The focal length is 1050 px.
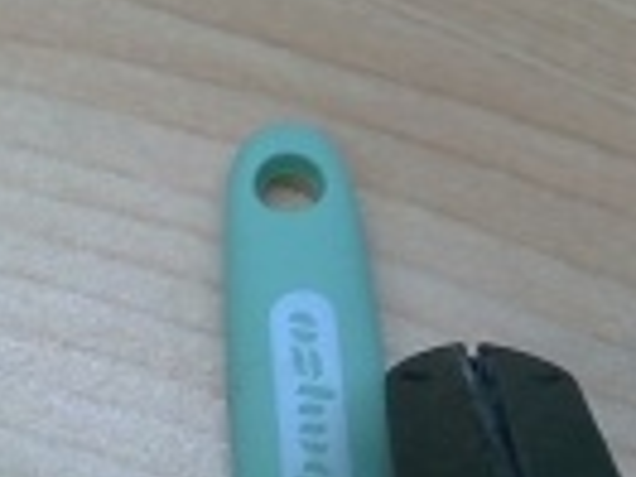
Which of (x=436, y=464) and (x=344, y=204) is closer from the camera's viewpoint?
(x=436, y=464)

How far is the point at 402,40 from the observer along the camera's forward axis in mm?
136

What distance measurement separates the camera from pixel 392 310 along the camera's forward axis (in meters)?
0.122

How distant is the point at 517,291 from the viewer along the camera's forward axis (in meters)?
0.123

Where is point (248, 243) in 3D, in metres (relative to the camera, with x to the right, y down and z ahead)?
(-0.008, 0.001, 0.118)

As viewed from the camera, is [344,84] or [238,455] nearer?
[238,455]

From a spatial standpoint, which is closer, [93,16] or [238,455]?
[238,455]

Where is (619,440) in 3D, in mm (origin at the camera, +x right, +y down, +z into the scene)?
(34, 23, 116)

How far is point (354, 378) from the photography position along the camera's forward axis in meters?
0.109

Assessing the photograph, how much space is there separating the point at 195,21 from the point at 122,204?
26 mm

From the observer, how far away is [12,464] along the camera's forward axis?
0.113m

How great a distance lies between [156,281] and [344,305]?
0.076 feet

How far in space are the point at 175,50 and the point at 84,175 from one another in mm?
20

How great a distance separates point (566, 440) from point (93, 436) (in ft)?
0.180

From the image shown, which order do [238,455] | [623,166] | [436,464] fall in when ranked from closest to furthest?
[436,464] → [238,455] → [623,166]

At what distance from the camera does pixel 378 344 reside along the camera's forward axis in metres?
0.115

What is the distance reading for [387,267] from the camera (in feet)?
0.406

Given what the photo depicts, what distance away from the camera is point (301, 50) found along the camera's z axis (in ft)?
0.444

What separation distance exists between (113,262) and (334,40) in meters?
0.040

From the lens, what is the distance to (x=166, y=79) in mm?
133

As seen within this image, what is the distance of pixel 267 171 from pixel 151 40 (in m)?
0.025

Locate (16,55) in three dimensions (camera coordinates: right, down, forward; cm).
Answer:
(-3.6, -2.2, 13.4)

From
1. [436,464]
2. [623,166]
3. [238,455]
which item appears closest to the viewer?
[436,464]
